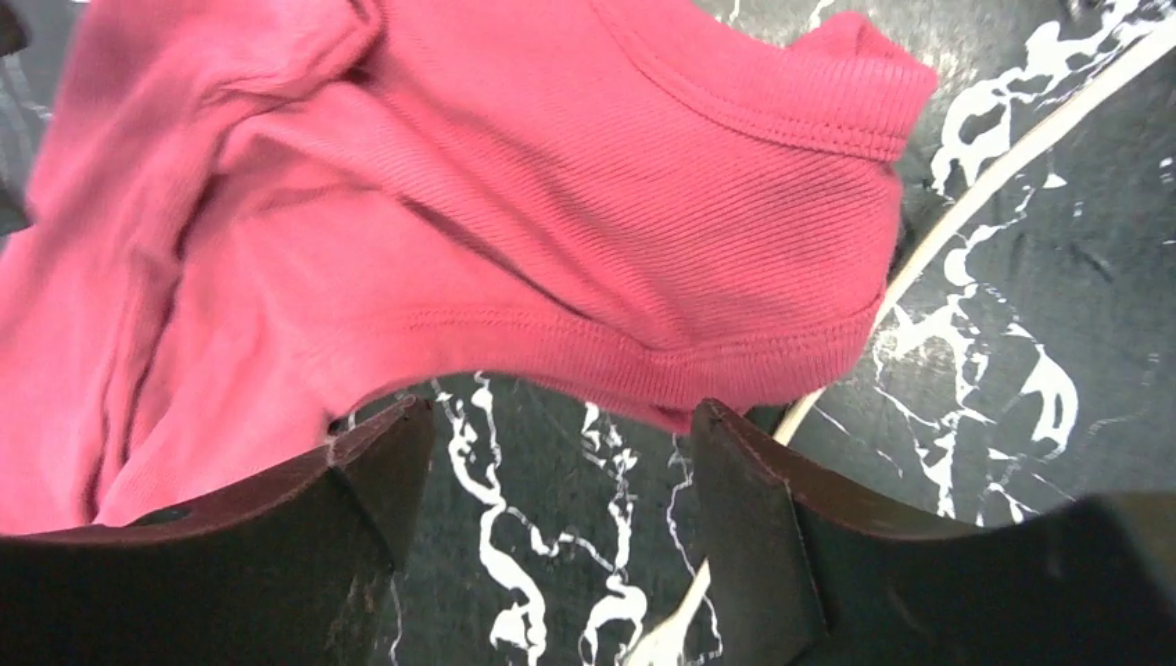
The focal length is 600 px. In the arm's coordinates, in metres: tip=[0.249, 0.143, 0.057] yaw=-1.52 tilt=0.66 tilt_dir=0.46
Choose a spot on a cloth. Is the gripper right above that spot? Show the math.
Cloth: pixel (373, 194)
Where the gripper would land: (592, 371)
Offset right in the image ≈ -0.067 m
Offset up in the image ≈ 0.050 m
Image right, in the arm's axes = (cos(yaw), sin(yaw)) = (cos(-1.52), sin(-1.52)) = (0.051, -0.999)
Image up, in the arm's axes = (-sin(yaw), cos(yaw)) = (0.999, 0.051)
Move = offset right × image right + offset up × image up = -0.067 × (0.051, -0.999) + 0.050 × (0.999, 0.051) = (0.047, 0.069) m
New position = tip + move = (0.249, 0.143) + (0.047, 0.069) = (0.296, 0.212) m
Length of the move = √(0.047² + 0.069²) = 0.083 m
Lined up (within 0.02 m)? 0.083 ≥ 0.02, so no
